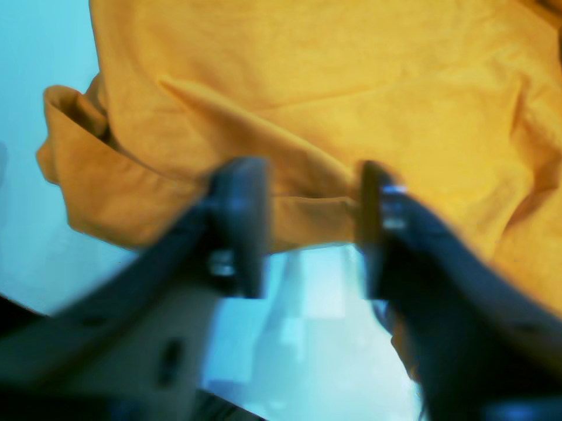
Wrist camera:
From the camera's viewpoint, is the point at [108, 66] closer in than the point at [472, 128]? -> nope
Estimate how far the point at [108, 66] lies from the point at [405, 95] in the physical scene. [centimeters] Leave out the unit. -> 25.4
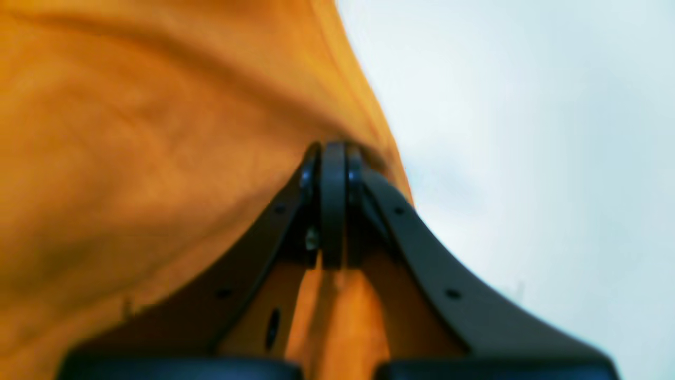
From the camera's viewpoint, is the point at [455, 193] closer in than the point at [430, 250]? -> nope
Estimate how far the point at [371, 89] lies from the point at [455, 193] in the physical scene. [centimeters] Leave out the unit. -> 6.0
